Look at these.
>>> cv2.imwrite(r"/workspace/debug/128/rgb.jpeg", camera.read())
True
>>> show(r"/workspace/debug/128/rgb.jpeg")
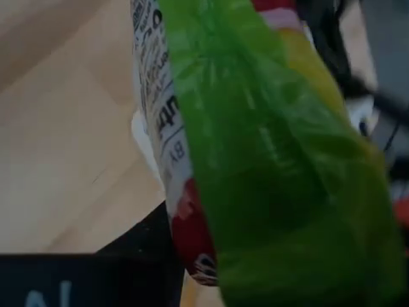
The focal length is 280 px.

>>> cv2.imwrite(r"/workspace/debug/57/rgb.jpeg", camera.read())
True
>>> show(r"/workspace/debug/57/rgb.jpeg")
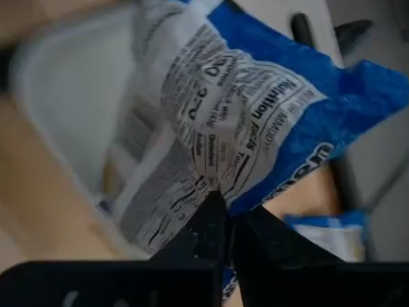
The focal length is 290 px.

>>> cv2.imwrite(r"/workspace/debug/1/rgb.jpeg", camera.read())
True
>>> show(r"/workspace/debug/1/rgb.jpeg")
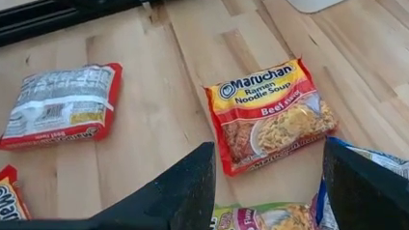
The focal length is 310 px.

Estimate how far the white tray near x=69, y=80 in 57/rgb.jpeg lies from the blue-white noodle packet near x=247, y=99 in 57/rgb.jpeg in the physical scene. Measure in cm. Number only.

15.1

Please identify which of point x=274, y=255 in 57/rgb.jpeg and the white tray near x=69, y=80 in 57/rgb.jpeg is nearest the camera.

point x=274, y=255 in 57/rgb.jpeg

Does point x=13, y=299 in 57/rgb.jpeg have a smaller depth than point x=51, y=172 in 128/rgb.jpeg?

yes

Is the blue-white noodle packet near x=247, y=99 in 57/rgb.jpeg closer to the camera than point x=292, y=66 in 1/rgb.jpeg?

yes

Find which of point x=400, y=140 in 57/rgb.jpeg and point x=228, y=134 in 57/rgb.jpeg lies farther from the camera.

point x=400, y=140 in 57/rgb.jpeg

